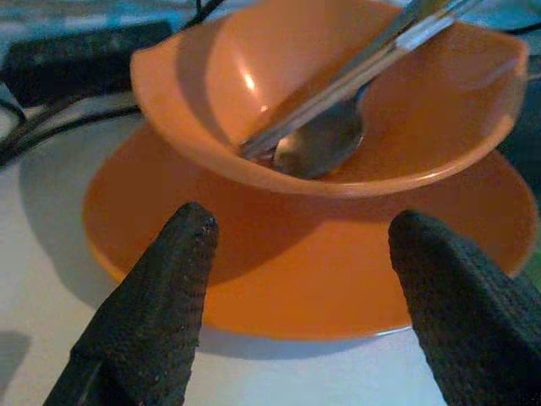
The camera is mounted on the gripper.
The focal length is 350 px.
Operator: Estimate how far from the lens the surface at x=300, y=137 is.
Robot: 19.6 cm from the camera.
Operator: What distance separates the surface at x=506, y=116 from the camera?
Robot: Somewhere near 13.6 cm.
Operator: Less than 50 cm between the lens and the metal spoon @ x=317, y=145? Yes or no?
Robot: Yes
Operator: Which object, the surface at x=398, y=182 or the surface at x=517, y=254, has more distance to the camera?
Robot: The surface at x=517, y=254, I'd say.
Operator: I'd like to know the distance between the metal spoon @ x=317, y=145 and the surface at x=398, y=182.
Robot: About 8.7 cm, straight-line.
